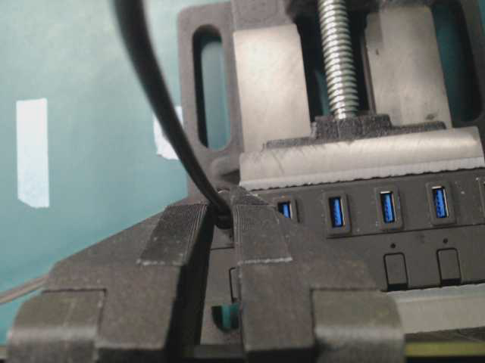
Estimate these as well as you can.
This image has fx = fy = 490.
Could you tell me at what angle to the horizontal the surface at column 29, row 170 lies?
0 deg
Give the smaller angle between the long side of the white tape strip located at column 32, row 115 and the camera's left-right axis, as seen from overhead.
86 deg
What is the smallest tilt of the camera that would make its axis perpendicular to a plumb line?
78 deg
